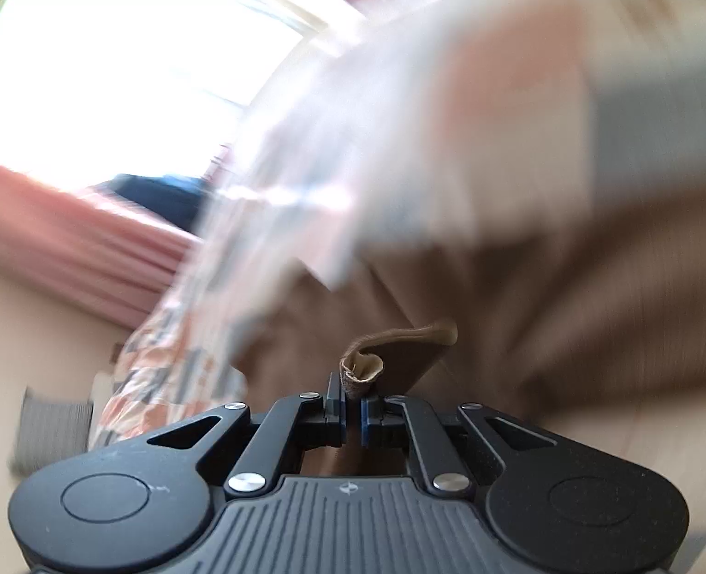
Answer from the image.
the spot at pixel (225, 104) range from camera = 206 cm
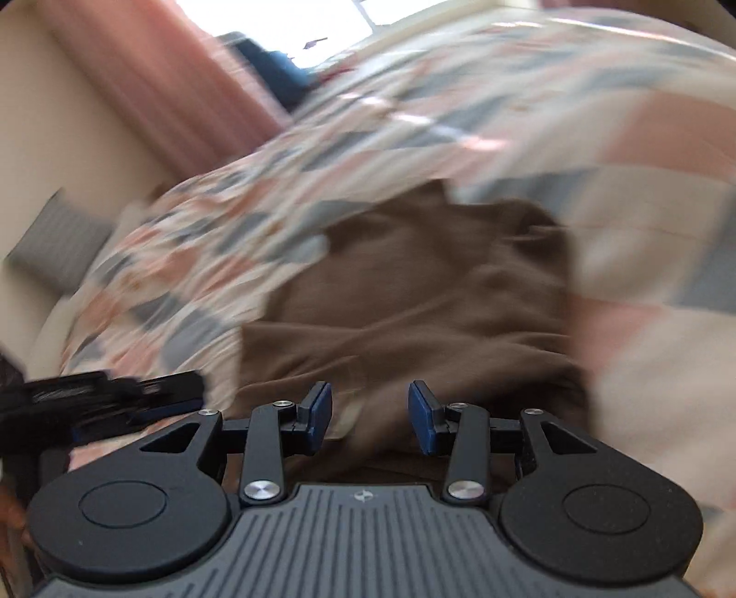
the spot at pixel (347, 62) range from camera = 179 cm
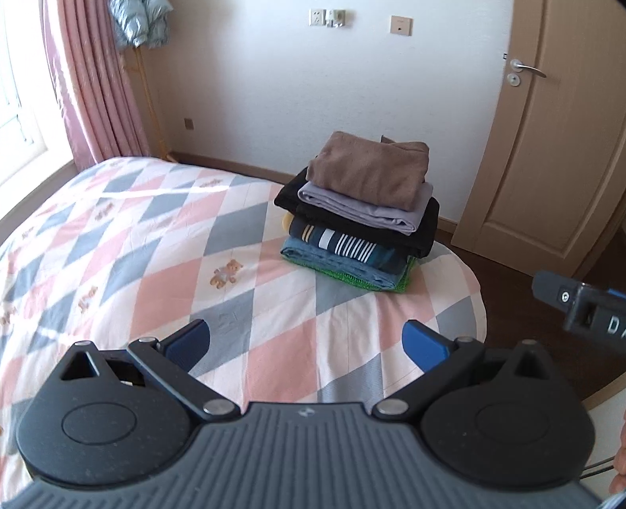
the spot at pixel (543, 177) range from camera = 97 cm
